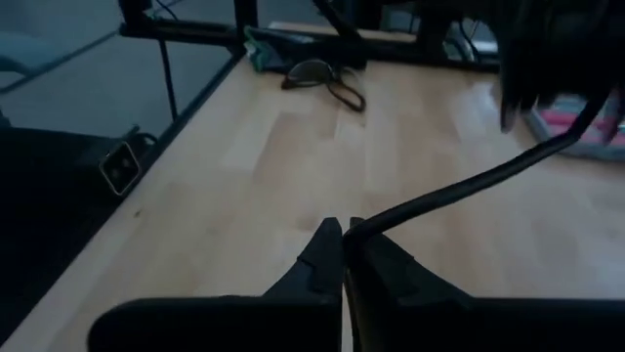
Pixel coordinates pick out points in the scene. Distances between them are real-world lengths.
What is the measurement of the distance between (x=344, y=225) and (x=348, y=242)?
1.2cm

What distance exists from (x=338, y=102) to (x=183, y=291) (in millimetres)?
354

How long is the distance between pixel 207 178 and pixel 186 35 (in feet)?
1.471

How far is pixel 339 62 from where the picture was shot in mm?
566

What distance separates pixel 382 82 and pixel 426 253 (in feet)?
1.163

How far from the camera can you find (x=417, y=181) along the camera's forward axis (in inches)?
14.67

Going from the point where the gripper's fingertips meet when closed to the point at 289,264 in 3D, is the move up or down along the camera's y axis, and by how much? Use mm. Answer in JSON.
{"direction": "down", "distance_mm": 58}

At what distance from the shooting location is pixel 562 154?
42.2 cm

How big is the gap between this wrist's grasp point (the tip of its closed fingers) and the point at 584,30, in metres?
0.126

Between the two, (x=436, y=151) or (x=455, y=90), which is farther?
(x=455, y=90)

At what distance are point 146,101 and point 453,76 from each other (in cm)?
190.4

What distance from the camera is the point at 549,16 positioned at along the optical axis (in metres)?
0.133

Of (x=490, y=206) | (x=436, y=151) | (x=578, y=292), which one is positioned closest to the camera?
(x=578, y=292)

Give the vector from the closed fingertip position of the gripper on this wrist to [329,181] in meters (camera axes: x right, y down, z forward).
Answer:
(0.006, -0.014, 0.257)

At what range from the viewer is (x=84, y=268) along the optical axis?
0.270 meters

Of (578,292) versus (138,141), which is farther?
(138,141)

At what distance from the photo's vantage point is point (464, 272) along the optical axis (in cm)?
28.4

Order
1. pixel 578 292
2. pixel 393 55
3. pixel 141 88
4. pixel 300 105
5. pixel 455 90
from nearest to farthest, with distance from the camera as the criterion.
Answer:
pixel 578 292, pixel 300 105, pixel 455 90, pixel 393 55, pixel 141 88

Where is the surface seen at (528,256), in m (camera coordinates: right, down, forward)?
(0.203, 0.075, 0.300)

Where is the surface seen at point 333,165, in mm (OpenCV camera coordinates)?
(22, -15, 387)

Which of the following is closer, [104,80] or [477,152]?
[477,152]

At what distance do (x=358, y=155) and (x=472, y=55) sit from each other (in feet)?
1.247

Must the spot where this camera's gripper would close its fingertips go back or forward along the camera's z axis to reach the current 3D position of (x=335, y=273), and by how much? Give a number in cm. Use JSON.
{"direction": "back", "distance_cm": 4.2}

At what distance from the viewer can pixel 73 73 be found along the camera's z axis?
7.099 feet

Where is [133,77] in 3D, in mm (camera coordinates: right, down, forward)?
(-1256, -689, 2172)

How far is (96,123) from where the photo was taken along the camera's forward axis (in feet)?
5.728

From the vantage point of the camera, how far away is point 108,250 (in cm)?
28.4
